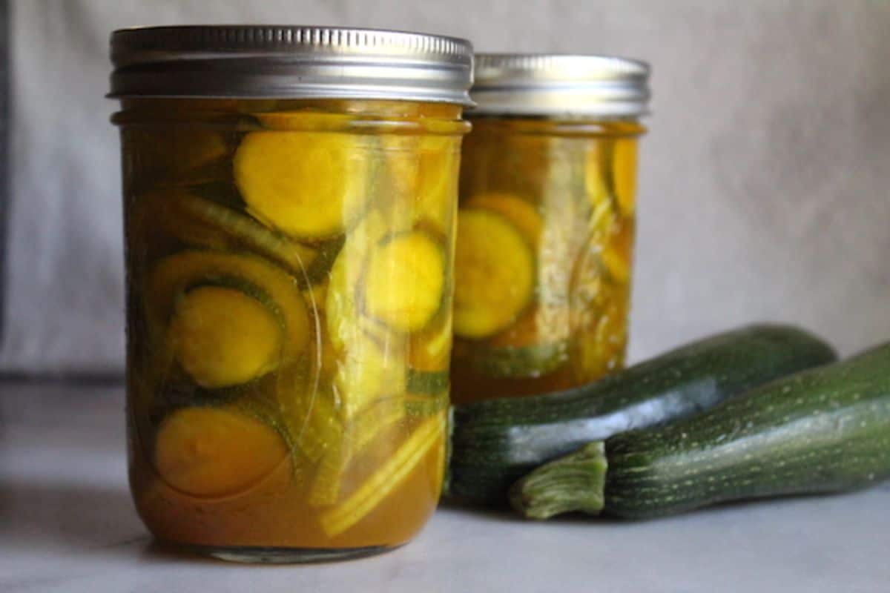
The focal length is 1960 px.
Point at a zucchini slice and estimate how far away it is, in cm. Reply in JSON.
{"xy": [222, 230], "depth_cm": 47.2}
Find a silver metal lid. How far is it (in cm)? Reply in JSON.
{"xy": [290, 62], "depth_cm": 46.5}
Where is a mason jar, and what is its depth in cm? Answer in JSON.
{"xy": [288, 280], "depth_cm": 47.3}
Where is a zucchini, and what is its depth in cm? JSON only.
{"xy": [617, 405], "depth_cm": 56.9}
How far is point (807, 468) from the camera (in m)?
0.56
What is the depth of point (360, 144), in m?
0.47
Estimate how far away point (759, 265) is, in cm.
76.2
